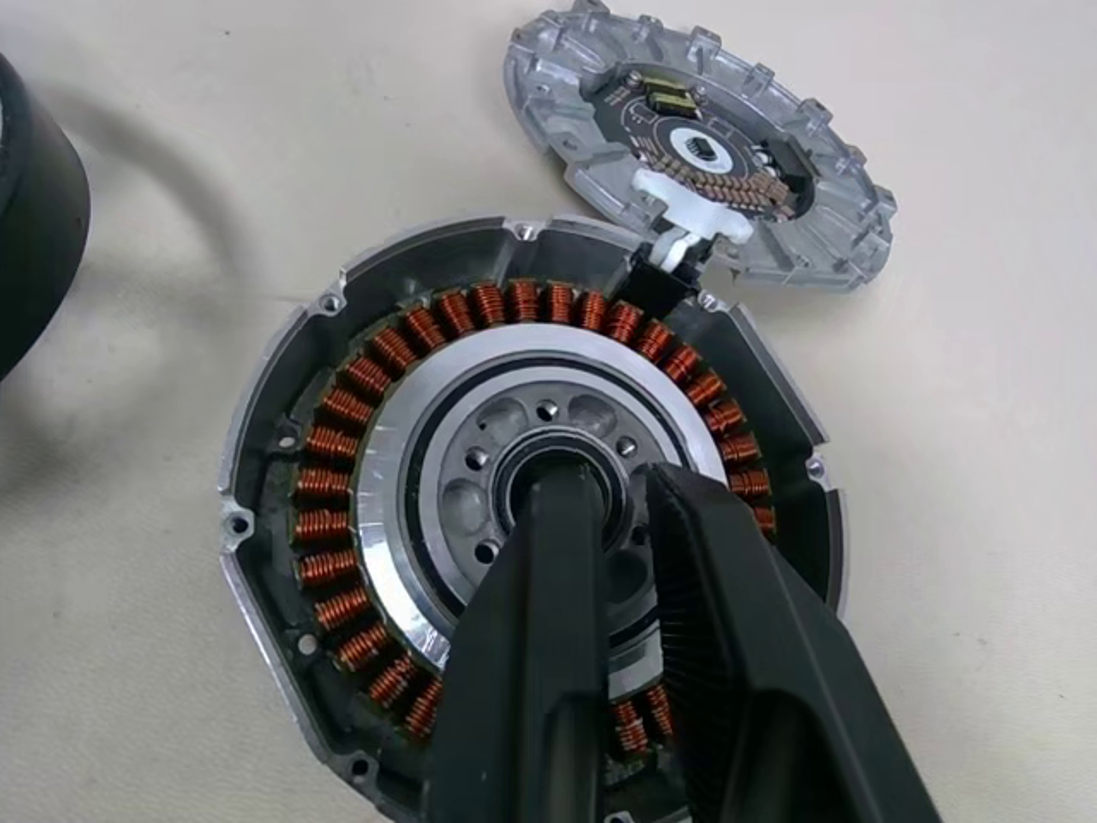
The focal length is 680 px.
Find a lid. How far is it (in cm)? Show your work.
Location: (676, 136)
Opposite edges: (515, 34), (874, 274)
Size in the image = sqrt((874 - 515)^2 + (274 - 34)^2) = 432 px
Physical size: about 8.8 cm
Depth = focal length * physical size / size in the image = 680 * 8.8 / 432 = 13.9 cm
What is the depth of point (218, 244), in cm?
12.3
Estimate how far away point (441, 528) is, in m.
0.10
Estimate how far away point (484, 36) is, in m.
0.16
